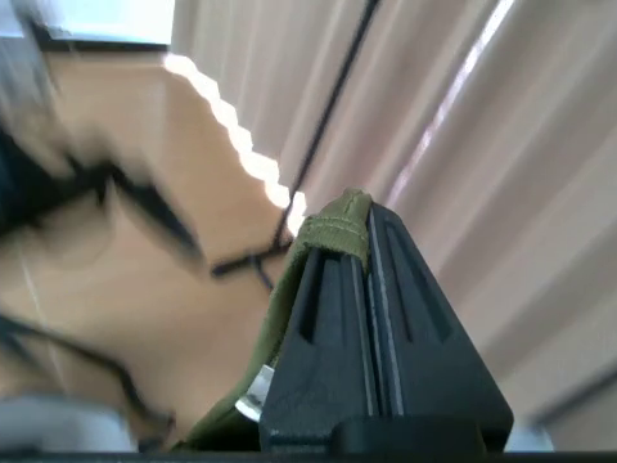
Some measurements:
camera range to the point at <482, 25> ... 75 cm
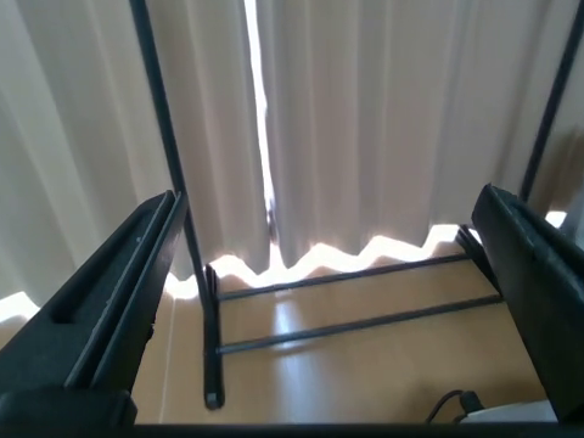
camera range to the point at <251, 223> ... 102 cm
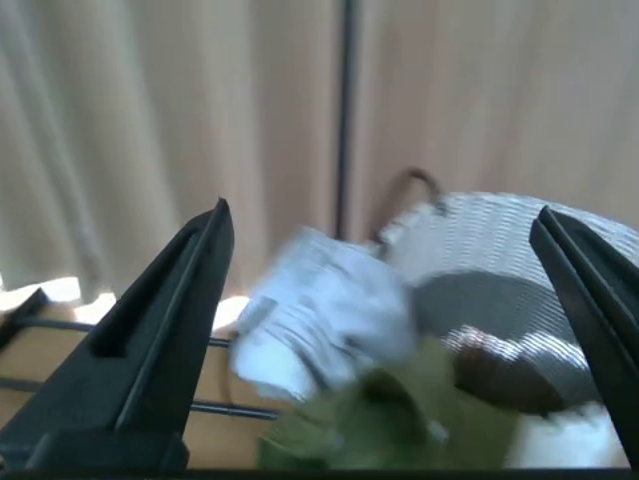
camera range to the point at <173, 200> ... 88 cm
